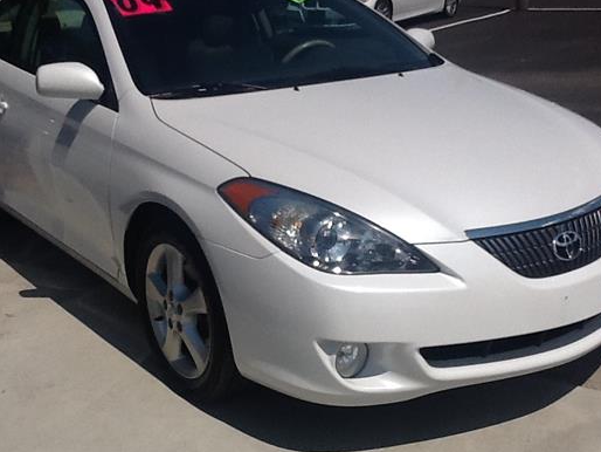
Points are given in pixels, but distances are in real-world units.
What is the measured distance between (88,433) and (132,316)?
1076mm

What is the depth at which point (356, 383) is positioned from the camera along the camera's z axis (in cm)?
335

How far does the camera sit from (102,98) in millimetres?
4329

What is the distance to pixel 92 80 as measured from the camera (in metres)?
4.22

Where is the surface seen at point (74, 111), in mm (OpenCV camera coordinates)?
(-977, -492, 4471)

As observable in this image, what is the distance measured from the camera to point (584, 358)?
4175 mm

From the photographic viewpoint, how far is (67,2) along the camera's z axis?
4919 millimetres

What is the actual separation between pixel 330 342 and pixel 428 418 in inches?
26.7

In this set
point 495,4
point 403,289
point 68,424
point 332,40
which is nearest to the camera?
point 403,289

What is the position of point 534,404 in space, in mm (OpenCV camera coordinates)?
(860, 655, 3841)

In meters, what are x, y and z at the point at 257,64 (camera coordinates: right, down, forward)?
(-0.19, -0.71, 4.57)

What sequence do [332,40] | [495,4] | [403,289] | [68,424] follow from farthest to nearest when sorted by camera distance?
1. [495,4]
2. [332,40]
3. [68,424]
4. [403,289]

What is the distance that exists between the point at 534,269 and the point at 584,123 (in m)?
1.15

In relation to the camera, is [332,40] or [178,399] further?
[332,40]

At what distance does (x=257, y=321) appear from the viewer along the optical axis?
11.2 feet

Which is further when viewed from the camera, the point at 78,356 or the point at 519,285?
the point at 78,356

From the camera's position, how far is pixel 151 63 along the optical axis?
435 centimetres

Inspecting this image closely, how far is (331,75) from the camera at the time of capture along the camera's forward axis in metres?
4.62

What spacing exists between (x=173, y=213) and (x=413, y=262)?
982 millimetres

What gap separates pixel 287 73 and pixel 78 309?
1.49 meters

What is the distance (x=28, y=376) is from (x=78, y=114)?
112 cm

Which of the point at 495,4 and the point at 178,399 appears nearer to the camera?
the point at 178,399

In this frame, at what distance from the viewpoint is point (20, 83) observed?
5010 millimetres
